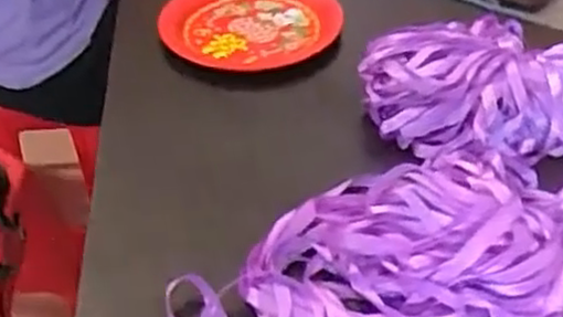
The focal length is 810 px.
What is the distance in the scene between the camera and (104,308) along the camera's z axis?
880 mm

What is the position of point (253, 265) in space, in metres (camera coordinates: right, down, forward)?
(-0.018, 0.067, 0.512)

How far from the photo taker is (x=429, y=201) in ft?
1.764

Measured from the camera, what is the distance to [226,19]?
79.1 cm

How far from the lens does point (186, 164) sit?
2.627 ft

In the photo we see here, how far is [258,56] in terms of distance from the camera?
2.442 ft

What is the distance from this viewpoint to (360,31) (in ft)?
2.806

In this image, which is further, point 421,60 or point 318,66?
point 318,66

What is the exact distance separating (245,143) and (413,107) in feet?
0.614

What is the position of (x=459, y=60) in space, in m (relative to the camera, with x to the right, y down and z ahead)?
(0.137, -0.076, 0.615)

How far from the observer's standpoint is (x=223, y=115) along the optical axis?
0.736 metres

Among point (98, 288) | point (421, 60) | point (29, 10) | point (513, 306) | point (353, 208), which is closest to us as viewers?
point (513, 306)

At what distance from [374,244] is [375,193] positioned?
63 millimetres

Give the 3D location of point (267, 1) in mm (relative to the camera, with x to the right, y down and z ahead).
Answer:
(-14, -158, 809)

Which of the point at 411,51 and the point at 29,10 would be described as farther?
the point at 29,10

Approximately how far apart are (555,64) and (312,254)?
247mm

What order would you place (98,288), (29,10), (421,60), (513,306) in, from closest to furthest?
(513,306)
(421,60)
(98,288)
(29,10)

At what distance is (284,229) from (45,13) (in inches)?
27.07

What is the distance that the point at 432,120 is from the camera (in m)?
0.607

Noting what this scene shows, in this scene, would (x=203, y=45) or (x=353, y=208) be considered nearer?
(x=353, y=208)

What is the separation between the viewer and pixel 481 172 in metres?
0.562

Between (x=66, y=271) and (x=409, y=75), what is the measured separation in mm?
992

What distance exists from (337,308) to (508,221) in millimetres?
113
